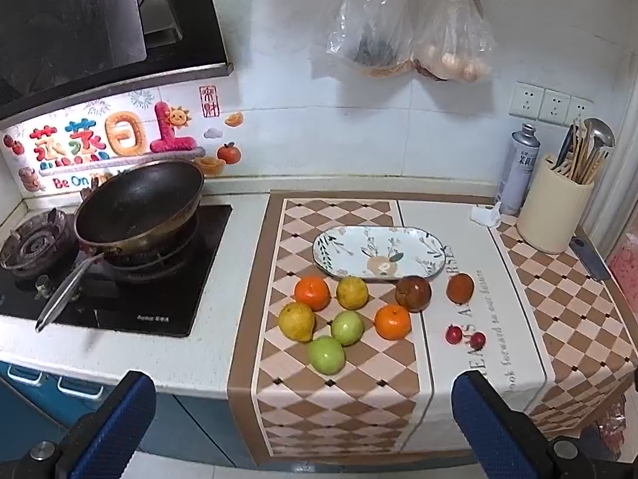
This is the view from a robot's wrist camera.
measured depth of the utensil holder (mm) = 660
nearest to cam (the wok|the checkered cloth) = checkered cloth
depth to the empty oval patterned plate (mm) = 735
